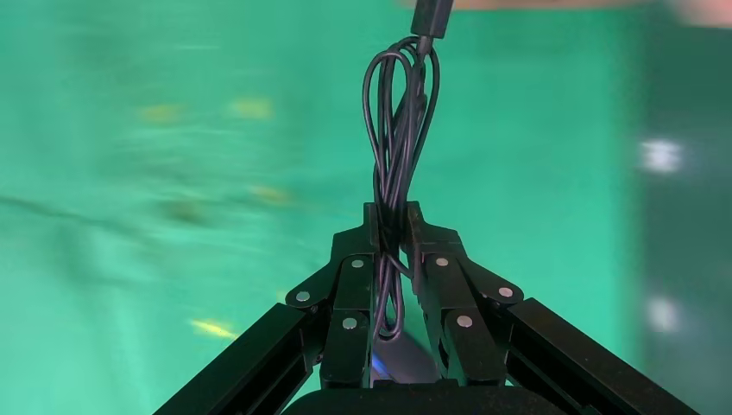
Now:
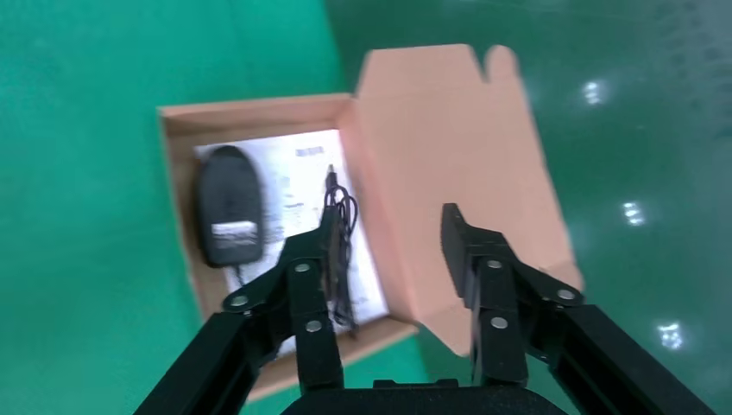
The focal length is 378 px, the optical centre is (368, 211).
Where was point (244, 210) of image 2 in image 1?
out of view
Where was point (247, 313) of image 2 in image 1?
on the gripper
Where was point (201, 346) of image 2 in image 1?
on the gripper
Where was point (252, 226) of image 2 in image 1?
out of view
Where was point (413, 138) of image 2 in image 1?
out of view
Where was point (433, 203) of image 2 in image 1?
out of view
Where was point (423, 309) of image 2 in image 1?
out of view
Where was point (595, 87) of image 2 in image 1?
out of view
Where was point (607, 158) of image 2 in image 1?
out of view
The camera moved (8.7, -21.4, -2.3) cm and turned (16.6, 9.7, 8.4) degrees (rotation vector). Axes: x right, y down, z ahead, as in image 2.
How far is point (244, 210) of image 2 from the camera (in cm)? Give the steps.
Match in image 1: out of view, so can't triangulate
Depth by eye: about 32.1 cm
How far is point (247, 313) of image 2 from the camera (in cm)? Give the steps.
Match in image 1: it moves with the camera, so can't triangulate
Depth by eye: about 10.0 cm
